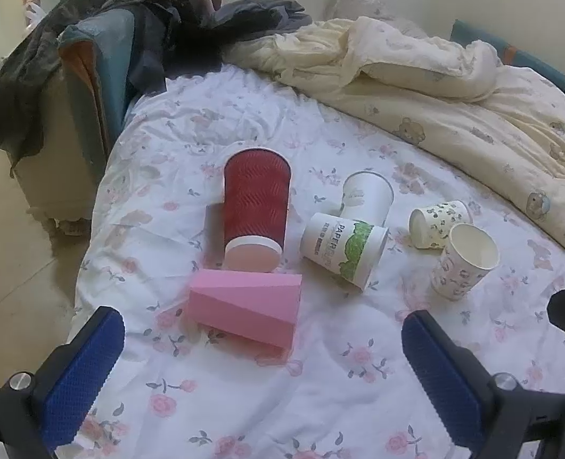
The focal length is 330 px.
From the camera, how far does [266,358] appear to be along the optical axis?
0.916ft

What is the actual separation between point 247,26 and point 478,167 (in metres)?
0.78

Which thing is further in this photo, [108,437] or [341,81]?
[341,81]

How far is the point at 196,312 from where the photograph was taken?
0.28 metres

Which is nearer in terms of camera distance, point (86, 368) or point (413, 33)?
point (86, 368)

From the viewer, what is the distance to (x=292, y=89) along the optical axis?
0.74m

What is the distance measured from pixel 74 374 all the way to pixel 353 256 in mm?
284

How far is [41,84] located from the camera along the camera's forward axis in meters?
0.54

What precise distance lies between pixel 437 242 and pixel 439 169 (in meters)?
0.21

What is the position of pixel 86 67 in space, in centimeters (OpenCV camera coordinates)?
(-30.5, -25.3, 40.0)

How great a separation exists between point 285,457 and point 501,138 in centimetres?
67.5

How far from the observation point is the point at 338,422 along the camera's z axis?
0.803 ft

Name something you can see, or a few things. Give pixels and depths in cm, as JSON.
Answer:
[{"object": "green-and-white cup", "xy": [344, 248], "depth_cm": 32.7}, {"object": "red ribbed cup", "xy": [256, 208], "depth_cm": 34.4}, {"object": "pink faceted cup", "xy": [244, 310], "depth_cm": 26.5}]

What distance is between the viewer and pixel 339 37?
721mm

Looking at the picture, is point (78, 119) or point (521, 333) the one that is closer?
point (521, 333)

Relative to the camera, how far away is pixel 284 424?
0.24 meters

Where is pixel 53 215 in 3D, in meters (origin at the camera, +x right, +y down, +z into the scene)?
(-0.729, -0.039, 0.862)

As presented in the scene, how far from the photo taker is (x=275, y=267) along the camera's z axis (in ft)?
1.13
